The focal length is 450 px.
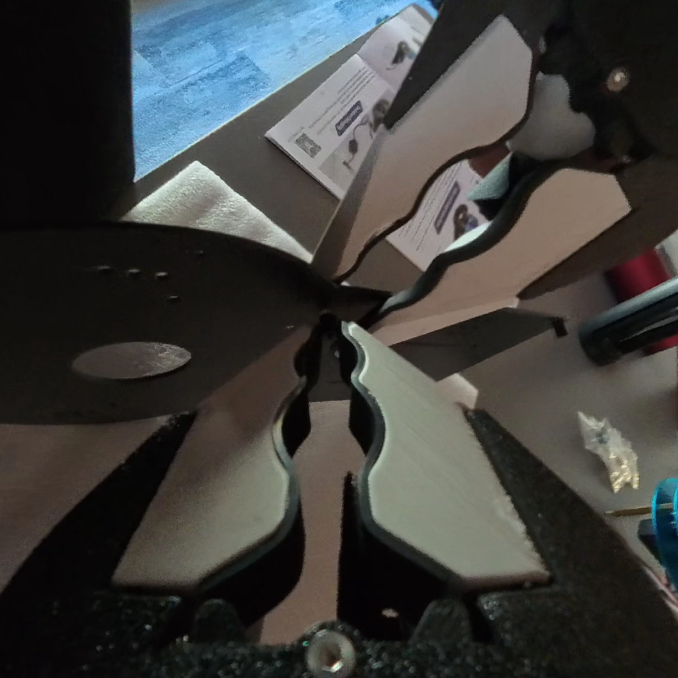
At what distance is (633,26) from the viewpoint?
0.123 metres

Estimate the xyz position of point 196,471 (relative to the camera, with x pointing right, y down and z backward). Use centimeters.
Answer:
(-2.6, 2.4, -7.9)

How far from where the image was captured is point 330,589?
9.48 inches

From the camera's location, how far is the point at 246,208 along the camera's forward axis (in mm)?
331

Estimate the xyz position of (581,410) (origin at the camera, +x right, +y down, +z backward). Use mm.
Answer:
(243, 74, -447)

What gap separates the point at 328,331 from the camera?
0.473 ft

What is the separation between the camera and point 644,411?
20.11 inches

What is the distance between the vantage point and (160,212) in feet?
0.955

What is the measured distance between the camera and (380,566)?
0.069 metres

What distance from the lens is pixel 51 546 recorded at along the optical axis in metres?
0.065

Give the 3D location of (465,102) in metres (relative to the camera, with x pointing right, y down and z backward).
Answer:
(0.036, -0.066, -0.133)

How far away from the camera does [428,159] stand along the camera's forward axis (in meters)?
0.137
